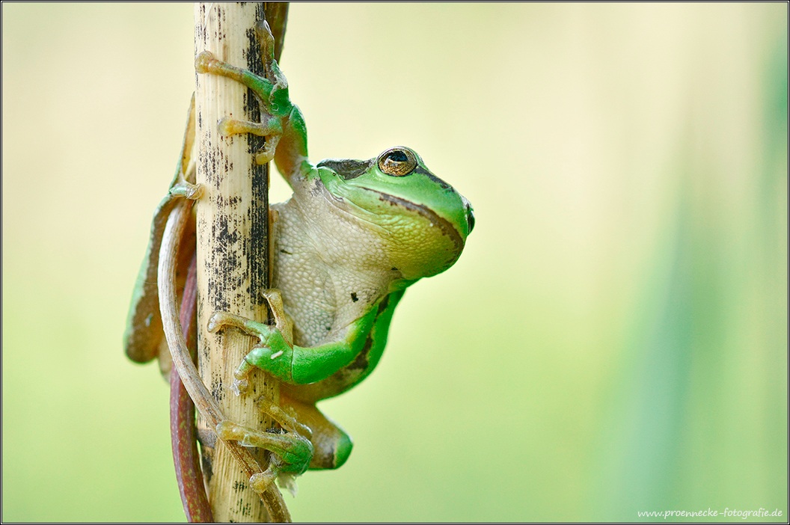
- how long the green tree frog is?
- 4.2 centimeters
- For this image, determine the depth of the green tree frog.
- 9.9 centimeters
